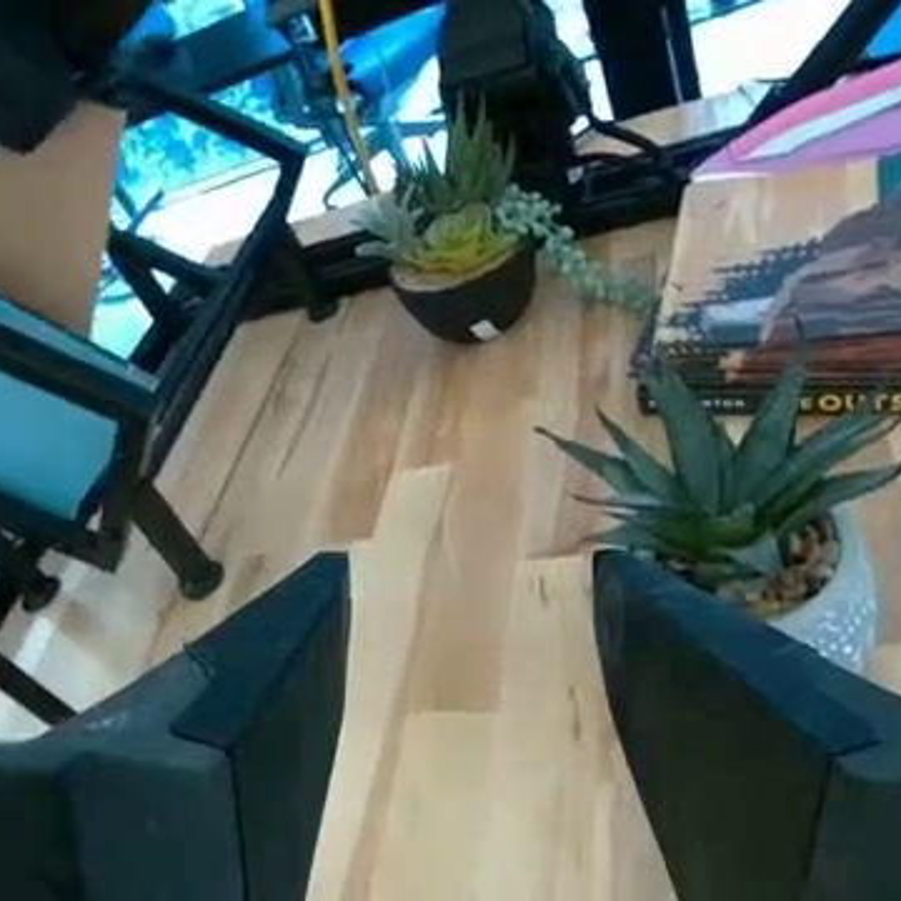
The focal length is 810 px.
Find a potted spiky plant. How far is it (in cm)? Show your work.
Location: (461, 264)
Endpoints: (400, 165), (529, 301)
Span in the image = √((529 - 400)² + (301 - 165)²) = 187 px
True span ≈ 13.0 cm
Distance = focal length · true span / span in the image = 810 · 13.0 / 187 = 56.3 cm
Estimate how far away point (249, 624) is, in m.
0.083
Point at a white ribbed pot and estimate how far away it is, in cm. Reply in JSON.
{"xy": [832, 624], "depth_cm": 28.8}
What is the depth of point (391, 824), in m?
0.343
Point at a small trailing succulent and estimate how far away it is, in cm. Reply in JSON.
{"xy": [454, 216], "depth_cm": 54.7}
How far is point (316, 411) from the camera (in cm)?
59.5
